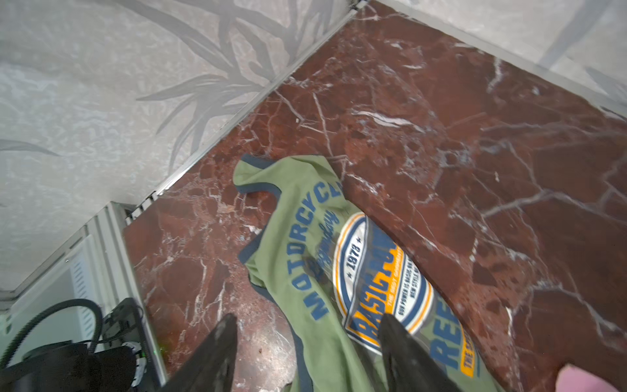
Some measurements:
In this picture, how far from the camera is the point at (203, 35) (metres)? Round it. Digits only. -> 0.40
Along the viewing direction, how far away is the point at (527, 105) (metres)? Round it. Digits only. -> 0.32
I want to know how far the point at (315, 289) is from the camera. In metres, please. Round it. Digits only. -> 0.27
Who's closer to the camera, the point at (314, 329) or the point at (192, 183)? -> point at (314, 329)
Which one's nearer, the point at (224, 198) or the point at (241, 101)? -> point at (224, 198)
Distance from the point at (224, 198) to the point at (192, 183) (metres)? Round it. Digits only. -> 0.09
